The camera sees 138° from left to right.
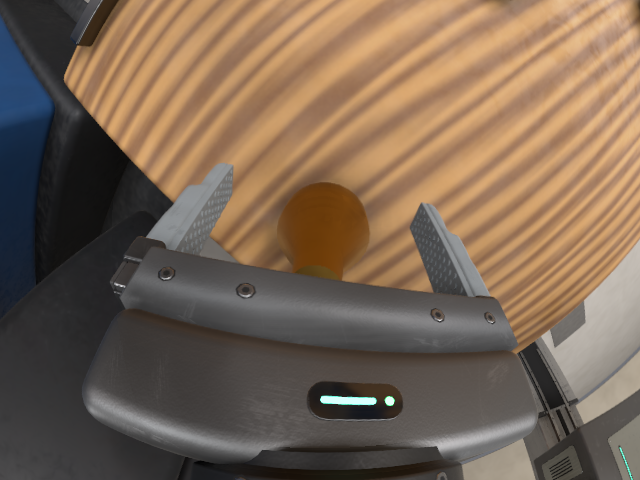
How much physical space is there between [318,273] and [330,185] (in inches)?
4.12

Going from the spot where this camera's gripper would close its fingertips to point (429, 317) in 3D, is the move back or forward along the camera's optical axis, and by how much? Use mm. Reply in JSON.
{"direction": "back", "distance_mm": 86}

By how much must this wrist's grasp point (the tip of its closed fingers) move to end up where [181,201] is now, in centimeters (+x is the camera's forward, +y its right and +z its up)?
(-4.9, -6.3, -0.9)

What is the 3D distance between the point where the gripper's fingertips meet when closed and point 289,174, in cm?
12.0

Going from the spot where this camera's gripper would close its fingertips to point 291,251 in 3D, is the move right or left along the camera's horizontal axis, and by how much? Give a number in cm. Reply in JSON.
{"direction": "left", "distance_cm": 2.8}

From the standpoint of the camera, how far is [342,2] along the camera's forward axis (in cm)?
17.5

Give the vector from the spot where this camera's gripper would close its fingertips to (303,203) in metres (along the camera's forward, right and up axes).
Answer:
(0.078, -0.019, 0.007)

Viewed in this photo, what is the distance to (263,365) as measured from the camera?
46mm

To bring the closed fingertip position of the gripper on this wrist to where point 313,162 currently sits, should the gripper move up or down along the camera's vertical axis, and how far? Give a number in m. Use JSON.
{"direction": "up", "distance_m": 0.051}

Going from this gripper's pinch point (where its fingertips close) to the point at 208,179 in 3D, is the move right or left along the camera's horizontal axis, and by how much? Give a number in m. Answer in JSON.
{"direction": "left", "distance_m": 0.059}

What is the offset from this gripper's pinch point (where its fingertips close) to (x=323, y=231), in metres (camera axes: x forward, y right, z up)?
(0.055, -0.002, -0.018)

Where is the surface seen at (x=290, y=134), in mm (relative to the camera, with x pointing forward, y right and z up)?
(240, -28, 101)

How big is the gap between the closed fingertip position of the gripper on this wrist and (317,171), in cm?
11.3

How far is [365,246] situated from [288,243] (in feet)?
0.241

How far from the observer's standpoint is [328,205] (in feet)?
0.730

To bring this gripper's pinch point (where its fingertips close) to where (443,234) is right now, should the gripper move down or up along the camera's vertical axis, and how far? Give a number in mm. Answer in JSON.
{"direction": "down", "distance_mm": 22}

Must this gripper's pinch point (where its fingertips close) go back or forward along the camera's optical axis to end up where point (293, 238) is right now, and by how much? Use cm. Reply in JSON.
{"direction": "forward", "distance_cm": 6.5}

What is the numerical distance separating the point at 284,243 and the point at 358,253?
0.066 metres

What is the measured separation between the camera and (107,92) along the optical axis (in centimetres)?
21.8

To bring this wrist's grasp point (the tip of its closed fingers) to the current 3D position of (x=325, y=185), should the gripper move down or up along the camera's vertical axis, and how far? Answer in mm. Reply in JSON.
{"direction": "up", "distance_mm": 27}
